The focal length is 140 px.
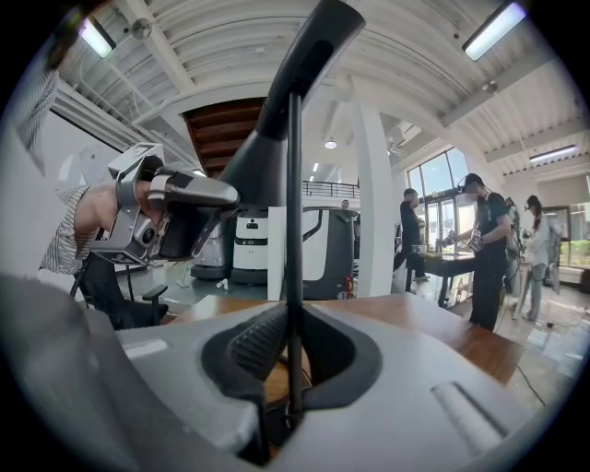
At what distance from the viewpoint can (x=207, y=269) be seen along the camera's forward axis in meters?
1.916

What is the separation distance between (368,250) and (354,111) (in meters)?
1.466

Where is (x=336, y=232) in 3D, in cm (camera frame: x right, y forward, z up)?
(44.5, 145.5, 2.1)

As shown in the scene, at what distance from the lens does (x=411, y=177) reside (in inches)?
227.10

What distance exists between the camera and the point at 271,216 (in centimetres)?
128.6

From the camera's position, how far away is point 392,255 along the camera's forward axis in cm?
100.8

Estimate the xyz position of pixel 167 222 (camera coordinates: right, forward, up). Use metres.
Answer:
(-0.169, 0.146, 0.016)

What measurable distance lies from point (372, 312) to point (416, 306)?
23.0cm

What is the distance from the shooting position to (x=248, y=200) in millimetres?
171

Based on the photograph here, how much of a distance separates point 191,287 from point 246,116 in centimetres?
256.0

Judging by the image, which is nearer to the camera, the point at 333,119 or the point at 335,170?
the point at 333,119

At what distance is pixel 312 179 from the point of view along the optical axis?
688.6 centimetres

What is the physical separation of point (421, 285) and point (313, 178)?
6.700 metres

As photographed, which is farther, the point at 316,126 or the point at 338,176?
the point at 338,176

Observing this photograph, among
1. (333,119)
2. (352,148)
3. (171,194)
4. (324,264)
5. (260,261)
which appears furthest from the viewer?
(352,148)

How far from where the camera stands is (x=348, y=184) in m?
6.900

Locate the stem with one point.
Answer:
(293, 230)

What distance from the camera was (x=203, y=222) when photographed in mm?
157
